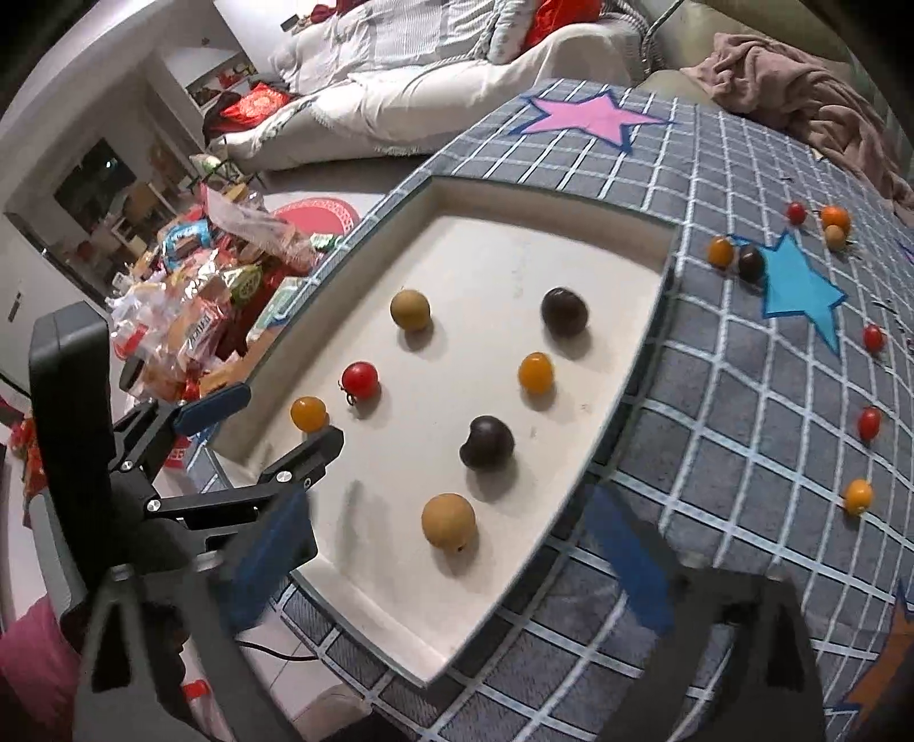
- Which way would a fan aimed from the orange tomato at column 309, row 414 at the tan round fruit at column 449, row 521 push the air, right or left as seen by the camera?
= right
- If the tan round fruit at column 449, row 521 were spun around to face directly away from the orange tomato at column 309, row 414, which side of the picture would it be facing, left or right?
= right
- In a coordinate system for this image where y increases upward, would the tan round fruit at column 449, row 521 get a higher y value than the red tomato at column 360, row 378?
= no
